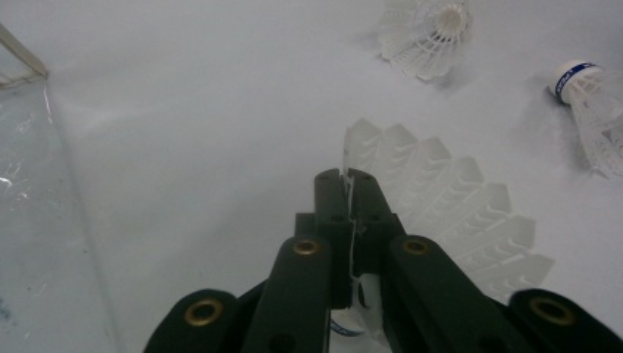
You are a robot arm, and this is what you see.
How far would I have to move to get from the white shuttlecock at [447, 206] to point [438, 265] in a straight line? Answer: Best guess: 102 mm.
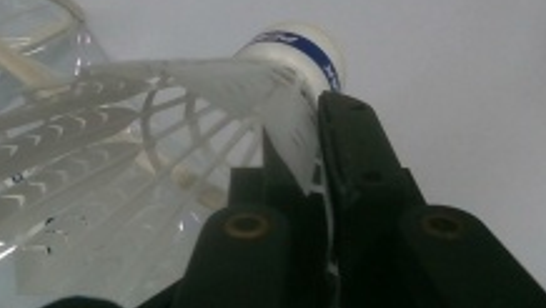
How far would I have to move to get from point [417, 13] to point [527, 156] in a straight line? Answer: Best guess: 144 mm.
